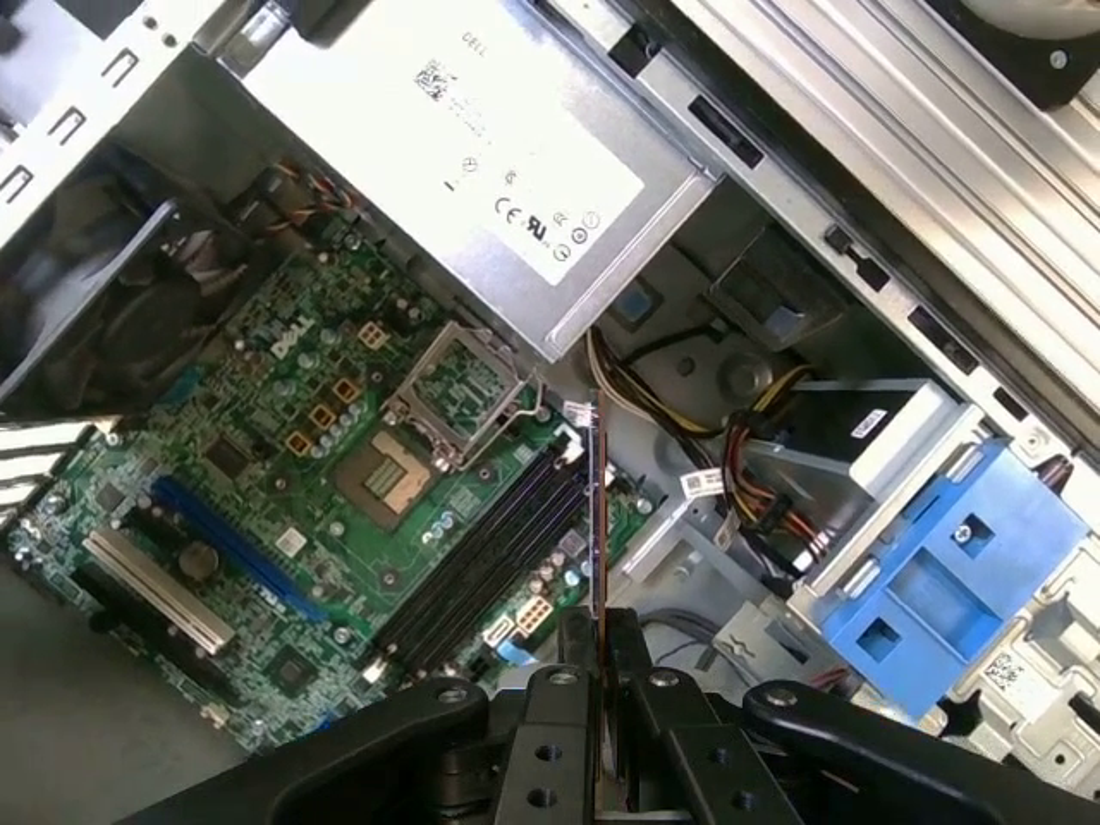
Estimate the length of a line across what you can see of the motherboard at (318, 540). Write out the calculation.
Physical size ≈ 25.1 cm
Edges: (184, 694), (494, 339)
Size in pixels = sqrt((494 - 184)^2 + (694 - 339)^2) = 471 px
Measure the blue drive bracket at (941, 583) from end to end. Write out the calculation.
Physical size ≈ 8.1 cm
Edges: (859, 672), (1038, 479)
Size in pixels = sqrt((1038 - 859)^2 + (672 - 479)^2) = 263 px
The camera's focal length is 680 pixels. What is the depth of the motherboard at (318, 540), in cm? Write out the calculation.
Depth = focal length * physical size / size in pixels = 680 * 25.1 / 471 = 36.2 cm
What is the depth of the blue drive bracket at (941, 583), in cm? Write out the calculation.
Depth = focal length * physical size / size in pixels = 680 * 8.1 / 263 = 20.9 cm
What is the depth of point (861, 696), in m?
0.219
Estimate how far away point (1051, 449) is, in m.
0.211
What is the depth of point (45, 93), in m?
0.341
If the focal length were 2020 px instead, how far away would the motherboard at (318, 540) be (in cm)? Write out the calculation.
Depth = focal length * physical size / size in pixels = 2020 * 25.1 / 471 = 107.6 cm
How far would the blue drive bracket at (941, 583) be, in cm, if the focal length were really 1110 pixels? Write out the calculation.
Depth = focal length * physical size / size in pixels = 1110 * 8.1 / 263 = 34.2 cm
